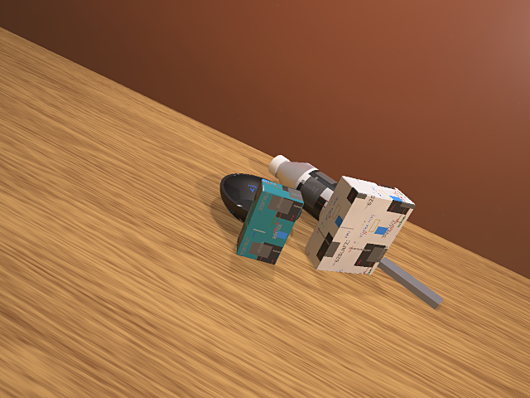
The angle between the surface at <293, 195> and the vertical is 89°.
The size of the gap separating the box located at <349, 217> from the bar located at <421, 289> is 2 cm.
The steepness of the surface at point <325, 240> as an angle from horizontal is 90°.
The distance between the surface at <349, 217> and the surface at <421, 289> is 13 cm.
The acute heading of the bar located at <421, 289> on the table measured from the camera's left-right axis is 42°.
